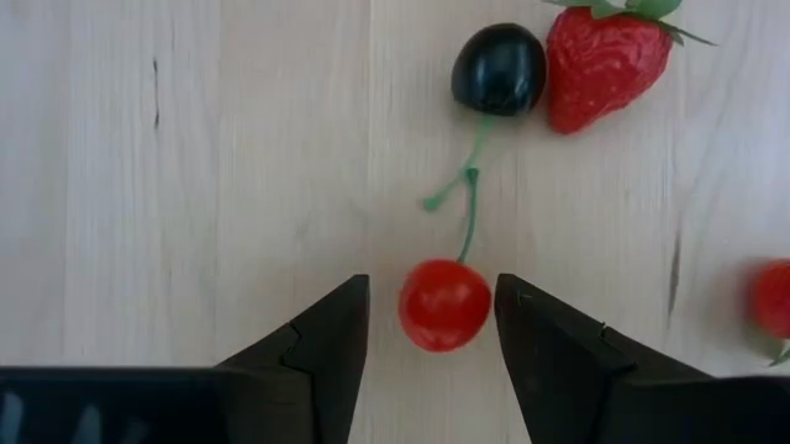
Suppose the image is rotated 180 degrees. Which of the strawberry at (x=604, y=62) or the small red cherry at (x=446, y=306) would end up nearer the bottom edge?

The strawberry.

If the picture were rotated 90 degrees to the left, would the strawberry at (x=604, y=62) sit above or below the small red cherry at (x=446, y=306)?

Above.

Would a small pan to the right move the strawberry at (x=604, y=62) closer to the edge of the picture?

No.

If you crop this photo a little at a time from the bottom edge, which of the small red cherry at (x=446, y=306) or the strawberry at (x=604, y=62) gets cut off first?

The small red cherry.

